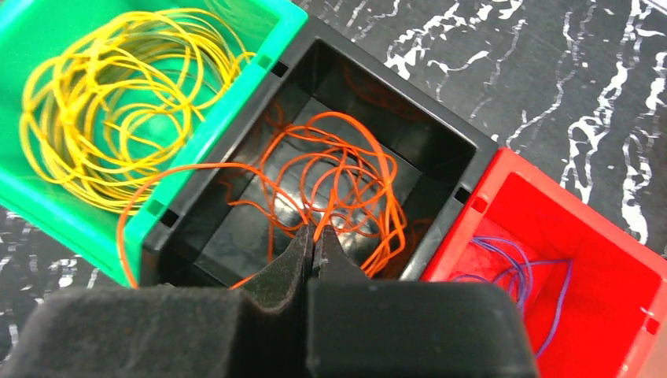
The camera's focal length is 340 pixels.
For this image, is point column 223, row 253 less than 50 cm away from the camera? yes
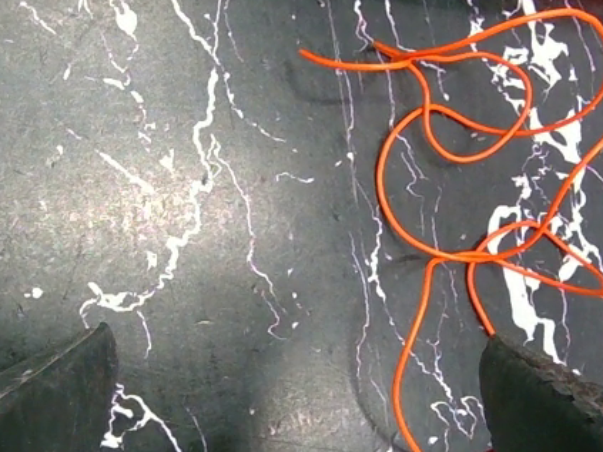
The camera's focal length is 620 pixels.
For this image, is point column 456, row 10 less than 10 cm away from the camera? no
